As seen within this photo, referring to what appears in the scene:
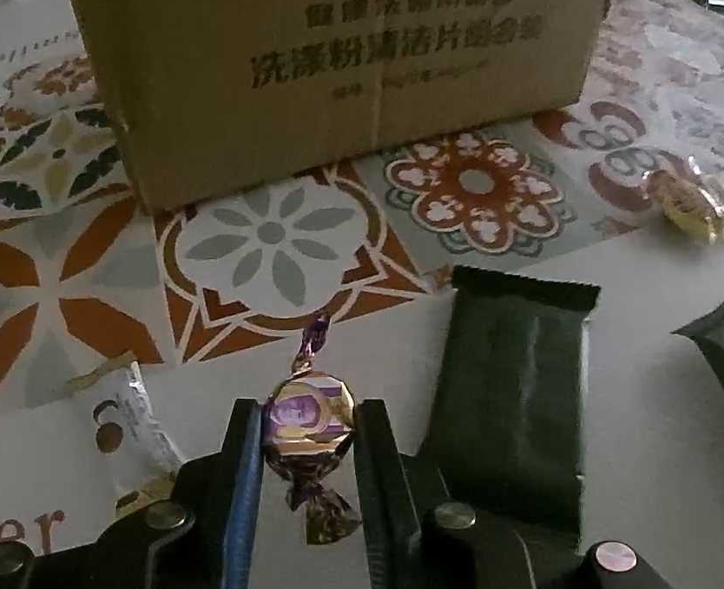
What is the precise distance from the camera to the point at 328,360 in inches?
6.59

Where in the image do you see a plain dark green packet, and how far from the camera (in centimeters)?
[514,401], 14.8 centimeters

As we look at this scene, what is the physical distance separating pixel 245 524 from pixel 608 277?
0.164m

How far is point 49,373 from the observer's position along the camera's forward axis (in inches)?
6.25

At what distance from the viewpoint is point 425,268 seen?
19.2 cm

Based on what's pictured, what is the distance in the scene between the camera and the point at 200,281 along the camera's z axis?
186mm

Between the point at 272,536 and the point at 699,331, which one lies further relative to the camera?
the point at 699,331

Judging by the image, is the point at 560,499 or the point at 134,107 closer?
the point at 560,499

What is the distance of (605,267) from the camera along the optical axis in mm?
195

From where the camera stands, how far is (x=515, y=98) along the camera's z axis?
237 millimetres

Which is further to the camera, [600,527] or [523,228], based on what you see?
[523,228]

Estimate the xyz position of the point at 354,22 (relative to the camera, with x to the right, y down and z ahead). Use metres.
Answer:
(-0.001, -0.096, 0.172)

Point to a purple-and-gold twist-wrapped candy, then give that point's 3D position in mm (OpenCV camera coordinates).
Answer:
(309, 429), at (-11, 29, 113)

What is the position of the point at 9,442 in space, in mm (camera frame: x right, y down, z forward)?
(-113, 50, 142)

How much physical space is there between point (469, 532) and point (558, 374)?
90 millimetres

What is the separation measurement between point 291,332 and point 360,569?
3.12 inches

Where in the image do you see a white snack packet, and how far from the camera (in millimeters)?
(133,429), 138 millimeters

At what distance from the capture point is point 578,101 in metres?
0.260

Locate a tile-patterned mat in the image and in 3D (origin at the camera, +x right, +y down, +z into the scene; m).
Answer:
[36,246], at (-0.137, -0.020, 0.196)

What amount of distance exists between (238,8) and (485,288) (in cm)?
12.2

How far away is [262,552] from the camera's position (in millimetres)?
129
